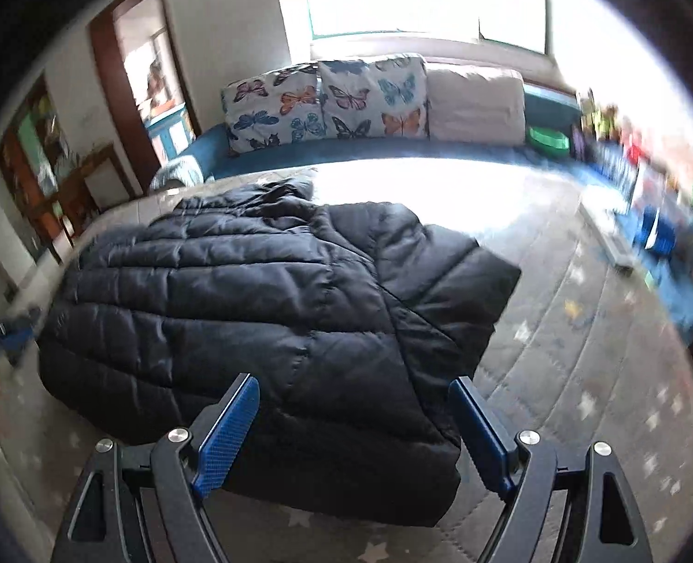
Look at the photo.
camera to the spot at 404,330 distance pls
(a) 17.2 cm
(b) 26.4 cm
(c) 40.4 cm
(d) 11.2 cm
(a)
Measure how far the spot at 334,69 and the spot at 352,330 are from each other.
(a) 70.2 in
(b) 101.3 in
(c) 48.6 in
(a)
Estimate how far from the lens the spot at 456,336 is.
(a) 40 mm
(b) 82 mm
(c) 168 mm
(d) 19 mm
(c)
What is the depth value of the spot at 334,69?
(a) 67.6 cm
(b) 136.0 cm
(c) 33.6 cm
(b)
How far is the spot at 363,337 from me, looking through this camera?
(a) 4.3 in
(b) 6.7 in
(b)
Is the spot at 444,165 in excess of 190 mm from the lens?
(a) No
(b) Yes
(b)
